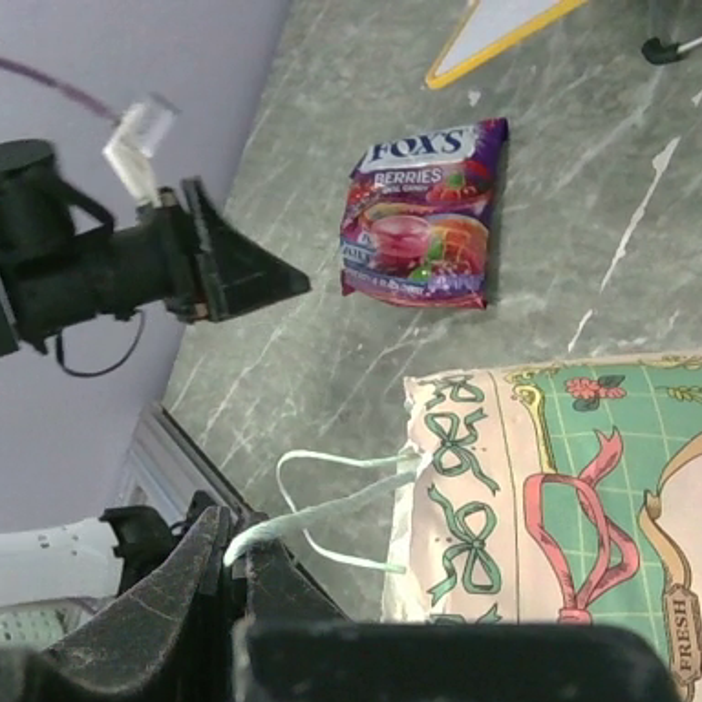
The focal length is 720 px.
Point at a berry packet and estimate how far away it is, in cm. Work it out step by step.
Location: (417, 220)
Endpoints: (409, 306), (430, 132)
Size in the image = sqrt((430 - 409)^2 + (306 - 132)^2) = 175 px
Physical size: about 13.6 cm
Distance = focal length * physical size / size in the image = 720 * 13.6 / 175 = 56.0 cm
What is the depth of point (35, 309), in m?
0.489
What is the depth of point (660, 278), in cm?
44.0
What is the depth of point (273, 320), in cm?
76.3
